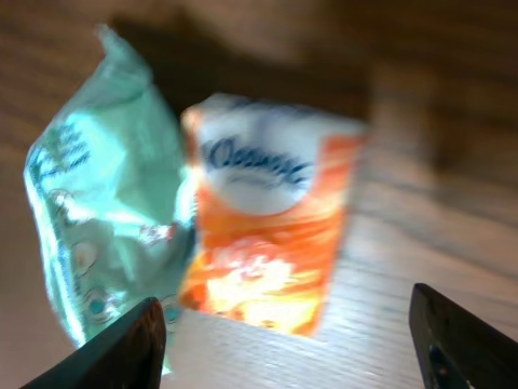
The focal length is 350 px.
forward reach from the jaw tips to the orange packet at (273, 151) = 23 mm
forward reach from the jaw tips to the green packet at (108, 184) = 26 mm
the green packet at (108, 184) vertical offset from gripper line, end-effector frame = 29 mm up
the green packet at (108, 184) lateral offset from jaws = 51 mm to the left
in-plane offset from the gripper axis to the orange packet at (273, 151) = 1 mm to the left, then 40 mm up
